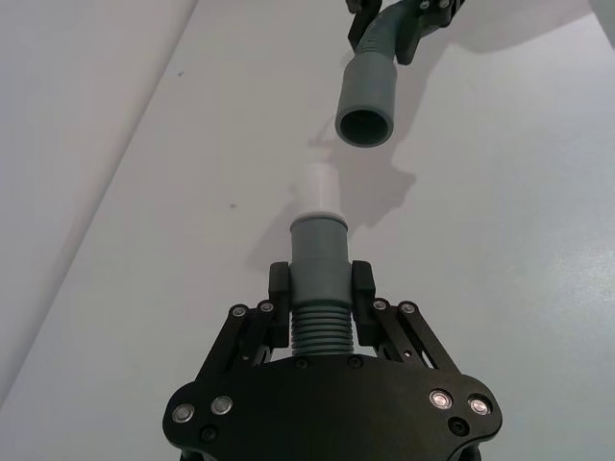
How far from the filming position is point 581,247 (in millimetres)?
266

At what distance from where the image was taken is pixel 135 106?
1.811 feet

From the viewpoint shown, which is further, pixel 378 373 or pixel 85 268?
pixel 85 268

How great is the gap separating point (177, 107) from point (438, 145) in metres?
0.34

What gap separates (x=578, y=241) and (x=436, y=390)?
240 mm

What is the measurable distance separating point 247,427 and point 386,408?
0.112ft

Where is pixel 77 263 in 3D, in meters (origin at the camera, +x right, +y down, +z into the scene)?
(-0.208, 0.029, 0.340)

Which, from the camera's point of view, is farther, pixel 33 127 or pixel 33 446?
pixel 33 127

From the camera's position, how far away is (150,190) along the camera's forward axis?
39.2cm

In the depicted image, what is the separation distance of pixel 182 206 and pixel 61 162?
168mm

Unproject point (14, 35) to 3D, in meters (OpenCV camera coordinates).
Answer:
(-0.295, -0.199, 0.379)

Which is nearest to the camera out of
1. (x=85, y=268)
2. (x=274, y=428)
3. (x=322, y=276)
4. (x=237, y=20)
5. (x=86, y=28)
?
(x=274, y=428)

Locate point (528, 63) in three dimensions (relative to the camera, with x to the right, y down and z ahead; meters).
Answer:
(0.250, -0.189, 0.421)

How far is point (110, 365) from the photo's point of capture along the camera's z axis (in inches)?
10.50

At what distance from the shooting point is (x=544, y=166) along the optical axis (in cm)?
32.2

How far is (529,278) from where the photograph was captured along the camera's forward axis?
0.844ft

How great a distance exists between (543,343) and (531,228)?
0.309 ft

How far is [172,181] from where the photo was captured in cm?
39.4

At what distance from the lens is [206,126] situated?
1.486 feet

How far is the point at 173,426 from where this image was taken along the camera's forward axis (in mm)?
89

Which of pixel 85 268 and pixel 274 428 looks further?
pixel 85 268

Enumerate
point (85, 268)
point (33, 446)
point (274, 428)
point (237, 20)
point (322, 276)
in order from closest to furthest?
point (274, 428)
point (322, 276)
point (33, 446)
point (85, 268)
point (237, 20)

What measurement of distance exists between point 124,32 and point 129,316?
18.07 inches
